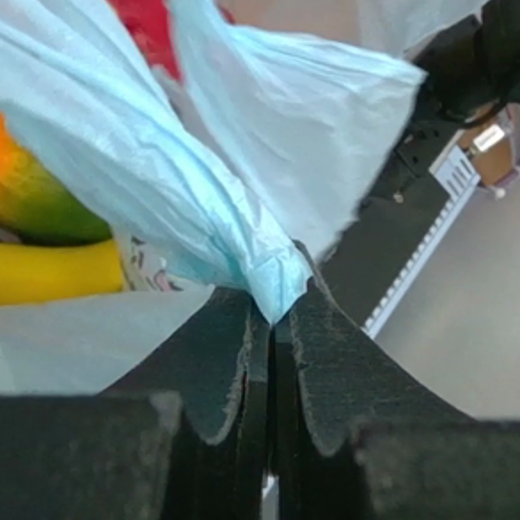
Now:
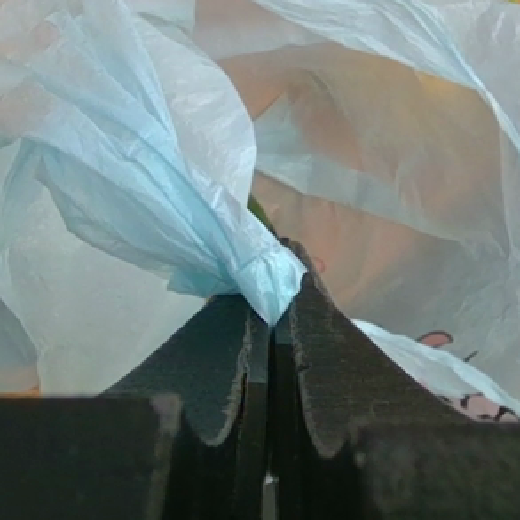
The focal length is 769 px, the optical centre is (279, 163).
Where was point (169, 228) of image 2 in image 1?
moved
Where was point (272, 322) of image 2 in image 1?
on the gripper
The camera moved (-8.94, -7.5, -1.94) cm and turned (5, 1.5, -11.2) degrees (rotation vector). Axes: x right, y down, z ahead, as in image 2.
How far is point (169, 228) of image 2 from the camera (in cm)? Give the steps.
Match in image 1: it moved, so can't triangulate
Depth ~ 12.1 cm
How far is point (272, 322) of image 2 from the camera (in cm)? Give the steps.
Match in image 1: it moves with the camera, so can't triangulate
Depth ~ 10.4 cm
